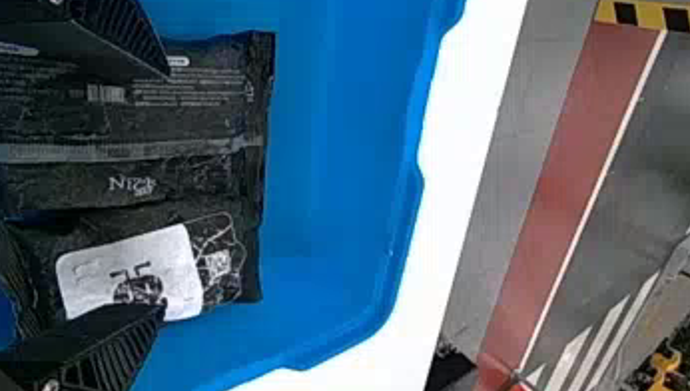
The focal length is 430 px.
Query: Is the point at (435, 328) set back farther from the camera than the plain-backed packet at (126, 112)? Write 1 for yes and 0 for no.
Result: 1
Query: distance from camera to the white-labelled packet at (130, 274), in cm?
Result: Approx. 20.8cm.
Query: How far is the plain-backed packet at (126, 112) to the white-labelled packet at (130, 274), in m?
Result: Approx. 0.080m.
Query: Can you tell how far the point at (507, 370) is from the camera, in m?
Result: Approx. 3.674m.
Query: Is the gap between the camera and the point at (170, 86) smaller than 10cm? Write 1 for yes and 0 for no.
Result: 0
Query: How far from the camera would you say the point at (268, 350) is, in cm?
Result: Approx. 25.7cm.
